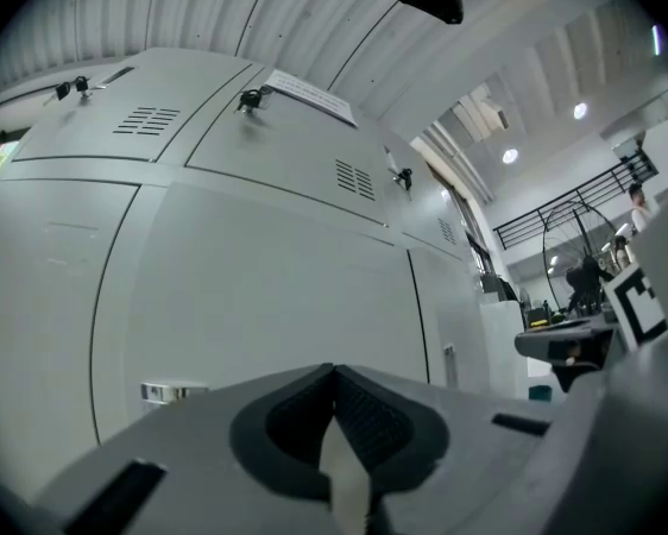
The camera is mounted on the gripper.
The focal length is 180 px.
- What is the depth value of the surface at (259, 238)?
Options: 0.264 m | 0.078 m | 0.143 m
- 0.143 m
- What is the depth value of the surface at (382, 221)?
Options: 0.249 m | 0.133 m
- 0.249 m
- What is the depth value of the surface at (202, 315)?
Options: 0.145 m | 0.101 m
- 0.101 m
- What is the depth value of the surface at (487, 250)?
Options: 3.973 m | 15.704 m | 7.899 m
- 3.973 m
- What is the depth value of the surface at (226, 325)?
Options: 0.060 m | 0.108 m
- 0.108 m
